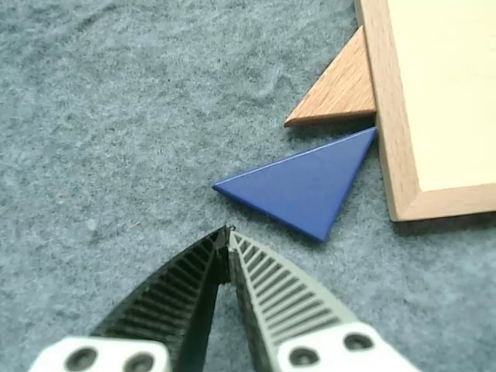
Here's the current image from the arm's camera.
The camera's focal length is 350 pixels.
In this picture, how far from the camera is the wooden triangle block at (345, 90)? 13.2 cm
